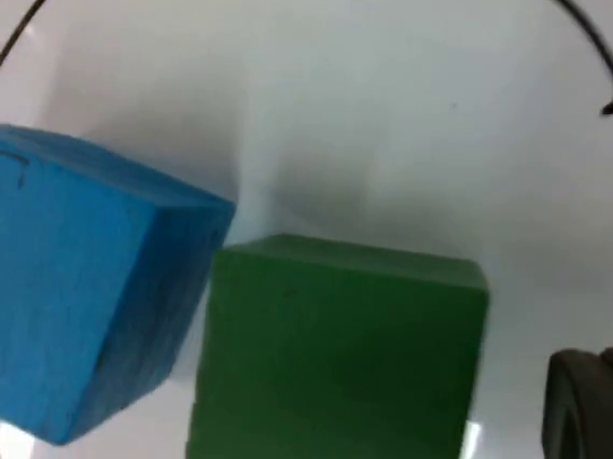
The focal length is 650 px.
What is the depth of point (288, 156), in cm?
16.9
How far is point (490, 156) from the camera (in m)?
0.161
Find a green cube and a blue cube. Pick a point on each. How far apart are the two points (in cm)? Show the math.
Green cube: at (343, 346), depth ~ 11.5 cm
Blue cube: at (111, 242), depth ~ 12.3 cm
Gap in the image plane ~ 4.7 cm
Depth gap = 12.3 - 11.5 = 0.8 cm
Distance = sqrt(gap in the image plane**2 + depth gap**2) = sqrt(4.7**2 + 0.8**2) = 4.8 cm
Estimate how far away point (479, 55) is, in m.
0.161
